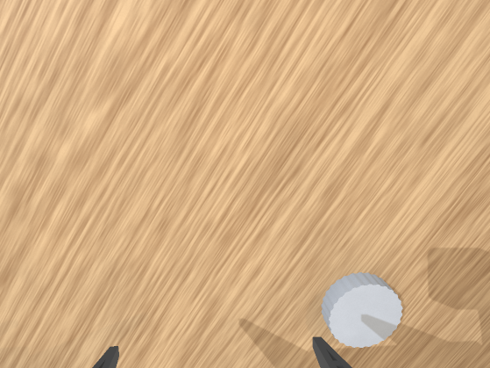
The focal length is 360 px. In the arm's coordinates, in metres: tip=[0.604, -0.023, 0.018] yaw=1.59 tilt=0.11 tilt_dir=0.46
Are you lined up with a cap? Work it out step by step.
Cap: at (361, 310)
Where the gripper would land: (204, 242)
Gap right in the image ≈ 0.103 m
Gap up in the image ≈ -0.051 m
Image right, in the arm's axes = (cos(yaw), sin(yaw)) = (cos(1.59), sin(1.59)) = (-0.019, 1.000)
Image up, in the arm's axes = (-sin(yaw), cos(yaw)) = (-1.000, -0.019)
Move = gap right * image right + gap up * image up = 0.103 * (-0.019, 1.000) + (-0.051) * (-1.000, -0.019) = (0.049, 0.104) m
Goal = tip + move = (0.604, -0.023) + (0.049, 0.104) = (0.653, 0.081) m
Distance to move = sqrt(0.049^2 + 0.104^2) = 0.115 m
Lined up (within 0.02 m)? 0.115 >= 0.02, so no
